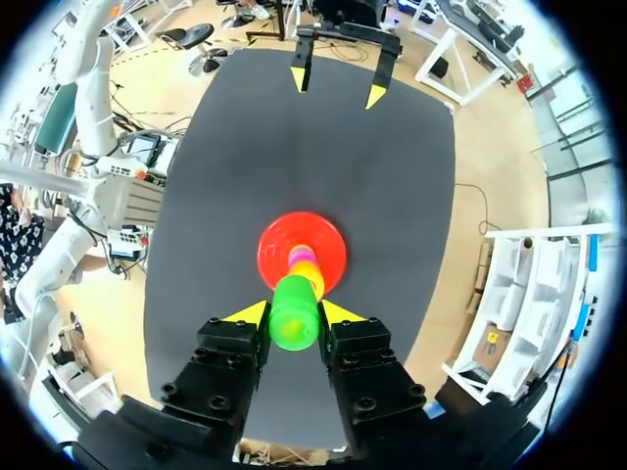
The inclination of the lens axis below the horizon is 88°.
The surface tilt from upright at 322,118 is 90°.
